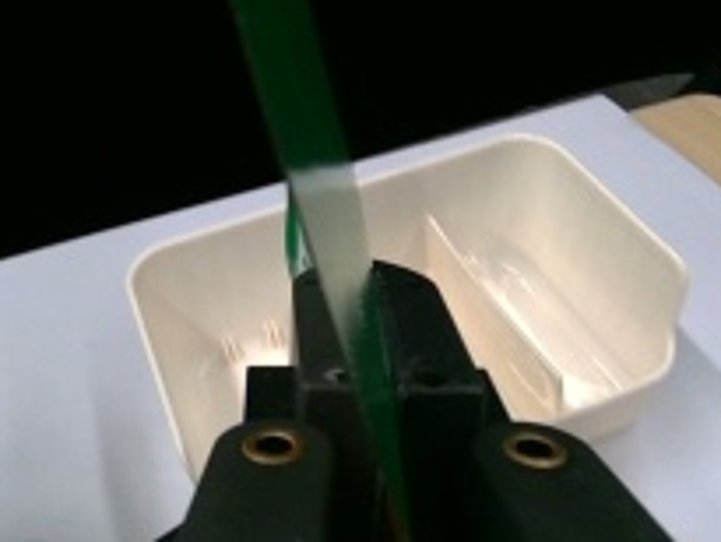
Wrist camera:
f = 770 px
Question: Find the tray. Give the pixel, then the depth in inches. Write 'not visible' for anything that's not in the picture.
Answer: (596, 255), 16.1 inches

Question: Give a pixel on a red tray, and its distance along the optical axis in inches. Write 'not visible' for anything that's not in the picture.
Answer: not visible

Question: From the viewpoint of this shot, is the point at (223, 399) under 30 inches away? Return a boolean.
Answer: True

